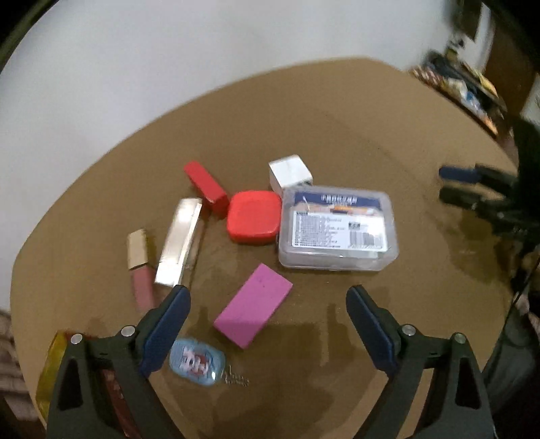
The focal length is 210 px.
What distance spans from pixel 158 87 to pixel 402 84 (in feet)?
1.71

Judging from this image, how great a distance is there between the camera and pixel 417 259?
159 mm

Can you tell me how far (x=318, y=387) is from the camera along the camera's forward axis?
0.12 metres

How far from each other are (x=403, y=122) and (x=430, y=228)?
0.634ft

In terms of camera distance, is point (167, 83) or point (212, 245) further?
point (167, 83)

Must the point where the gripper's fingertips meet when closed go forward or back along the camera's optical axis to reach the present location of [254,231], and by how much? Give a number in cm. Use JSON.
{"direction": "forward", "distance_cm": 3.3}

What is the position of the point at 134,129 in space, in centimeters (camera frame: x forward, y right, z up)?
(28.2, -24.0, 17.8)

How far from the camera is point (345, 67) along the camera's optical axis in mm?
351

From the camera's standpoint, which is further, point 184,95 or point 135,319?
point 184,95

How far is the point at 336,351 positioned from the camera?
133mm

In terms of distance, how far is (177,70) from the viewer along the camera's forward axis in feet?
0.81

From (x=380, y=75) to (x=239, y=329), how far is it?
1.843 ft

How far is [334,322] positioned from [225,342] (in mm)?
86

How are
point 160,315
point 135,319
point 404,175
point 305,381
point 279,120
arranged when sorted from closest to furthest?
1. point 160,315
2. point 305,381
3. point 135,319
4. point 404,175
5. point 279,120

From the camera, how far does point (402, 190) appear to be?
0.19m

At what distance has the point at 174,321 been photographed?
8.4 cm

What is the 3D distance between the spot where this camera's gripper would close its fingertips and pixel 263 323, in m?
0.03

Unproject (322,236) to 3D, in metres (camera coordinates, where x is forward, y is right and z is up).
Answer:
(0.140, 0.037, -0.005)

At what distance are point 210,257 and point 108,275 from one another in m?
0.12

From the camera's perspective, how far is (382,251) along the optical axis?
0.13 metres

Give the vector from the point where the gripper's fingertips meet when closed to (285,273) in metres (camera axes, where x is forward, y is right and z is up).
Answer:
(0.034, 0.014, 0.000)

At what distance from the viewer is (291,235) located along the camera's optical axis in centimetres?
14.3

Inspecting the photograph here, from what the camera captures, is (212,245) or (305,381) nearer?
(305,381)

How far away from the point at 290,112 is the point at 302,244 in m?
0.21

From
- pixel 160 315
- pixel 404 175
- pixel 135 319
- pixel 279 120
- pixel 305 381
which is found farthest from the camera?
pixel 279 120

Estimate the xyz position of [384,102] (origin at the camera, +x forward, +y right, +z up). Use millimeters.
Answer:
(277, 206, 227)

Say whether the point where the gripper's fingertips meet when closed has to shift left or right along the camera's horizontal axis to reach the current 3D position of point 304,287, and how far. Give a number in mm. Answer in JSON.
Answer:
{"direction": "right", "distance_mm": 28}
